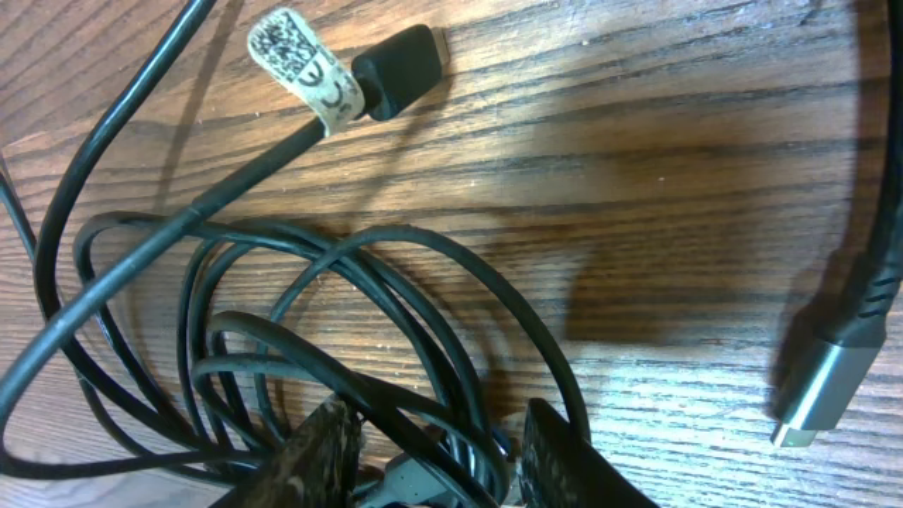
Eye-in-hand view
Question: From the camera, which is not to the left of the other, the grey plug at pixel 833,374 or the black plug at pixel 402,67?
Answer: The grey plug

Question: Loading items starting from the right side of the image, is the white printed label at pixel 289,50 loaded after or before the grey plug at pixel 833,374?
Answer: After

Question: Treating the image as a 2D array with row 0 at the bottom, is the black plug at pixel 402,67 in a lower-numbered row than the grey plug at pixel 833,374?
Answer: No

